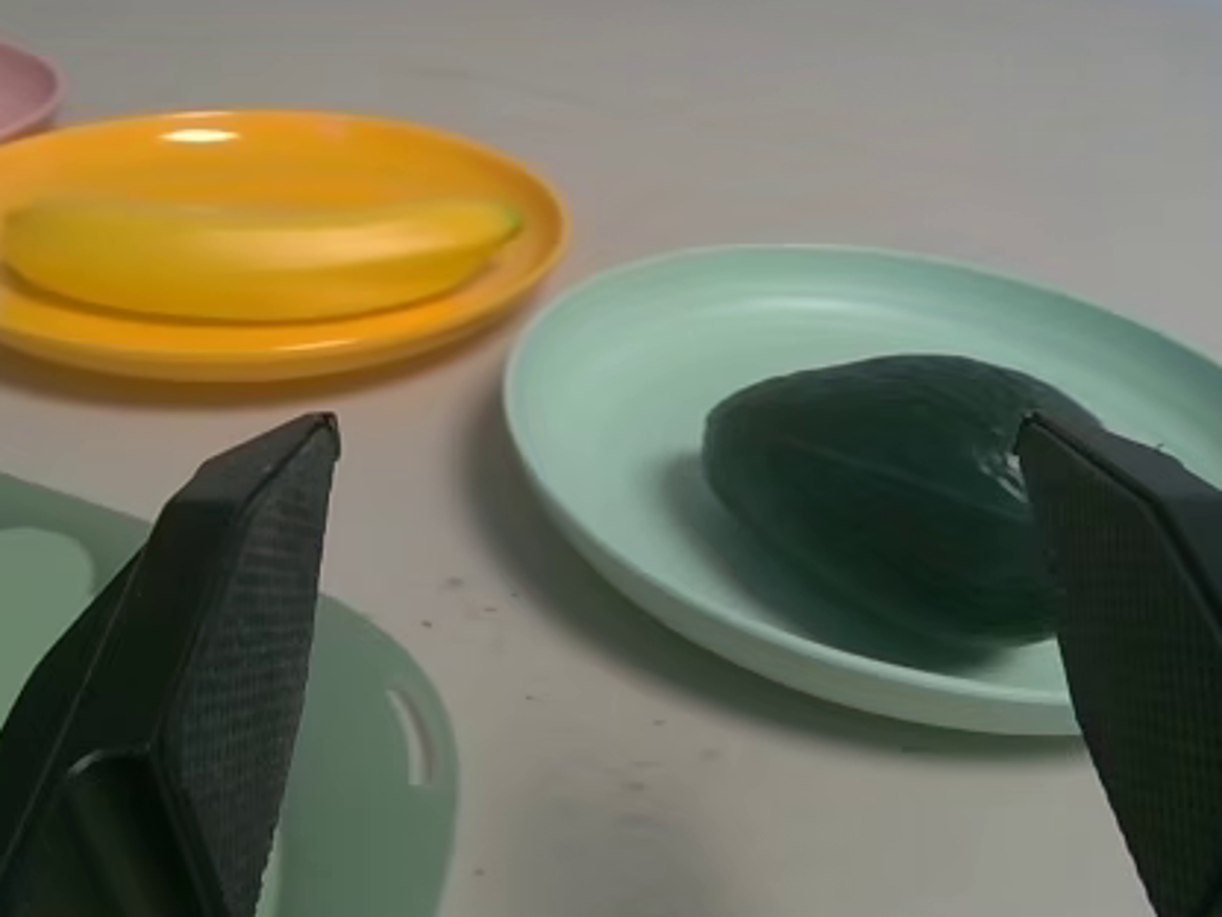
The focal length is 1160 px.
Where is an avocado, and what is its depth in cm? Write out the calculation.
Pixel: (873, 471)
Edges: (864, 608), (914, 358)
Apparent span = √((914 - 864)² + (608 - 358)²) = 255 px
Real span ≈ 4.6 cm
Depth = focal length · real span / apparent span = 1160 · 4.6 / 255 = 20.9 cm
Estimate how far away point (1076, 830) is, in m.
0.19
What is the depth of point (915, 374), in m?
0.21
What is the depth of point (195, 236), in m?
0.29
